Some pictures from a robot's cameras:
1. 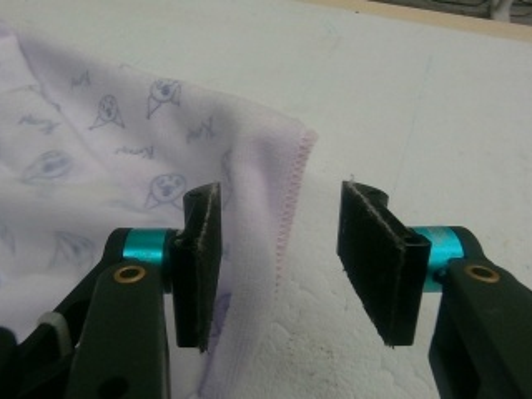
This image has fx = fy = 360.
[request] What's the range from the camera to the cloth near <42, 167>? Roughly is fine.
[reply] The depth is 20 cm.
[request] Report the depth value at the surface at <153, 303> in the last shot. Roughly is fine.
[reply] The camera is 6 cm from the surface at <153, 303> in the last shot.
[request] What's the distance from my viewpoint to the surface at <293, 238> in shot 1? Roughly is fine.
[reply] Roughly 18 cm from the viewpoint.
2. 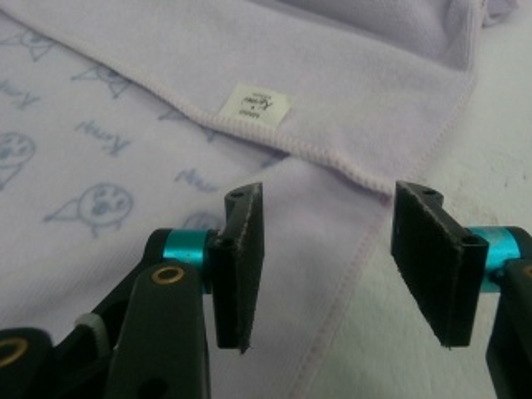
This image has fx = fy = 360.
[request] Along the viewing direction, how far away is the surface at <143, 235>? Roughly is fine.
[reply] Maybe 12 cm.
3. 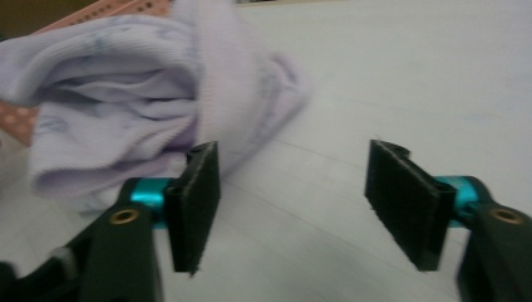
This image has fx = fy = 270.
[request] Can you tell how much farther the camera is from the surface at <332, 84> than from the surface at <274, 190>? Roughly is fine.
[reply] by 6 cm
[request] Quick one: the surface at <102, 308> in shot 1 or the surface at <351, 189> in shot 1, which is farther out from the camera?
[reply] That would be the surface at <351, 189> in shot 1.
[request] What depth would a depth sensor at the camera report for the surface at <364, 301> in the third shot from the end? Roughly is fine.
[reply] That's 9 cm.
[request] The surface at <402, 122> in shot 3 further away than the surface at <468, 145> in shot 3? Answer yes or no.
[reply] Yes.
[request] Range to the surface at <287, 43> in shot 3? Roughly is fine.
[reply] Maybe 32 cm.
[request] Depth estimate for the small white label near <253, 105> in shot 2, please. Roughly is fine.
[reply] The depth is 17 cm.
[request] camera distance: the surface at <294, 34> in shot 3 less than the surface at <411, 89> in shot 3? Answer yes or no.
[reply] No.
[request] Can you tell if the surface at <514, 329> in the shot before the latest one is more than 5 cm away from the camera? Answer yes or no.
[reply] Yes.
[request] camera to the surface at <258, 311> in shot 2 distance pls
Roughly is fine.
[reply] 12 cm from the camera.
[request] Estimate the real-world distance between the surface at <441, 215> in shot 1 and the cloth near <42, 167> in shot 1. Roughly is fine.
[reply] Somewhere around 22 cm.
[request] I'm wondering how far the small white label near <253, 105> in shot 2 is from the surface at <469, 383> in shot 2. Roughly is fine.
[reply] It comes to 13 cm.
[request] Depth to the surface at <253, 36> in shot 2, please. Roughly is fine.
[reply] I'd estimate 20 cm.
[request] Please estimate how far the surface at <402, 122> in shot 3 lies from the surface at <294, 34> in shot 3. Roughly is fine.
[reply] My estimate is 20 cm.
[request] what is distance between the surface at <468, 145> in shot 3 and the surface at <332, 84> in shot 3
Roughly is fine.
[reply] That's roughly 11 cm.
